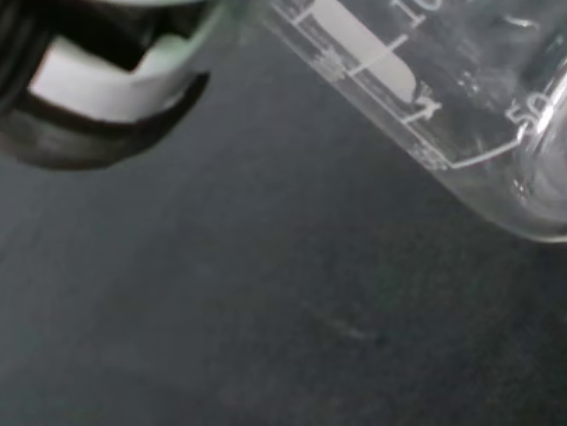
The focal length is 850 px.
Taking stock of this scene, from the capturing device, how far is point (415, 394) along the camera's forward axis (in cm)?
13.6

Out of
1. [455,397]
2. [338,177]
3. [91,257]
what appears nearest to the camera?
[455,397]

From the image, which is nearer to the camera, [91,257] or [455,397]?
[455,397]

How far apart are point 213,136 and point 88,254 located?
0.056m

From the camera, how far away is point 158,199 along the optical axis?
0.851ft

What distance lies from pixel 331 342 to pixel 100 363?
0.275ft

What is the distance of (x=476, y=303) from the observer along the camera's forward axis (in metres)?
0.139

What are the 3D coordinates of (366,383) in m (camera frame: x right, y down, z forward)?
(0.014, 0.029, 0.146)

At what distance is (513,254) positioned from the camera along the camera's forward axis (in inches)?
5.51

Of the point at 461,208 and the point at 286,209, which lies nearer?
the point at 461,208

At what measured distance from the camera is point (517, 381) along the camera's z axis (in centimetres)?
12.4

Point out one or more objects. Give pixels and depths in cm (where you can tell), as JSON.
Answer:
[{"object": "dark cloth", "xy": [188, 395], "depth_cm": 18.2}, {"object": "beaker", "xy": [510, 72]}]

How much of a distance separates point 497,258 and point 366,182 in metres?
0.047

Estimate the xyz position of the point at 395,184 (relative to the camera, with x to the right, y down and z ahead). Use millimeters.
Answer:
(23, -6, 176)

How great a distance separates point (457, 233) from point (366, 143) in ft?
0.152

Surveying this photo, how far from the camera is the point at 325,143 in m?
0.207

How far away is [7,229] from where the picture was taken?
35.1cm

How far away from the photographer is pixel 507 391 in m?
0.124
